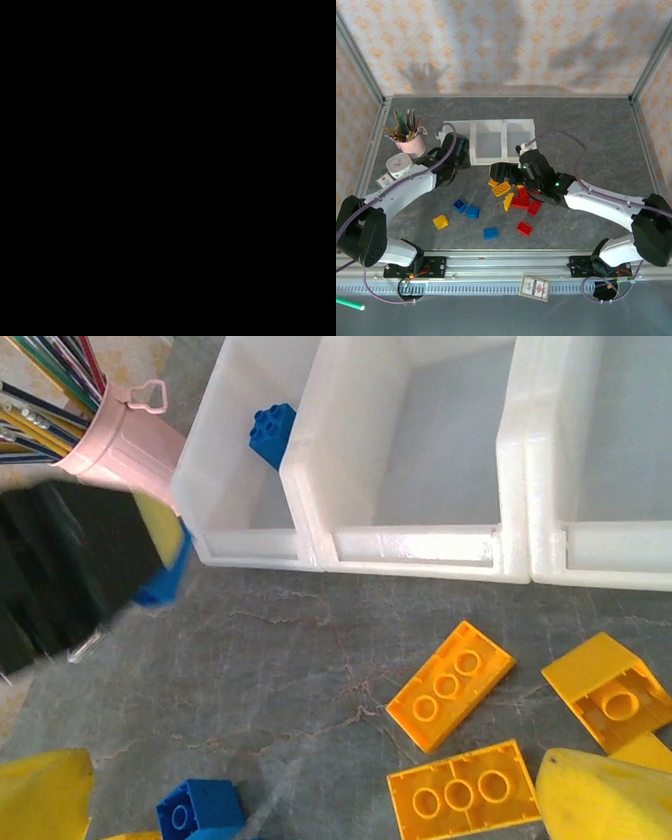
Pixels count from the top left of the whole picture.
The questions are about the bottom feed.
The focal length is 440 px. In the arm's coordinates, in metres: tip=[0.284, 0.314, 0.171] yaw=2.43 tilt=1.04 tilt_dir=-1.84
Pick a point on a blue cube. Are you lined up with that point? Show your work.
Blue cube: pixel (198, 817)
Going straight down, the gripper lands at: (496, 790)
Offset right in the picture ≈ -0.162 m
Offset up in the picture ≈ -0.011 m
Picture right, in the arm's axes = (cos(yaw), sin(yaw)) = (cos(2.43), sin(2.43)) = (-0.757, 0.653)
Picture up, in the arm's axes = (-sin(yaw), cos(yaw)) = (-0.653, -0.757)
Move = offset right · picture right + offset up · picture up = -0.162 · (-0.757, 0.653) + (-0.011) · (-0.653, -0.757) = (0.130, -0.097) m
Target = tip + move = (0.284, 0.314) + (0.130, -0.097) = (0.414, 0.217) m
Distance to move = √(0.130² + (-0.097)²) = 0.162 m
Lined up (within 0.02 m)? 0.162 ≥ 0.02, so no
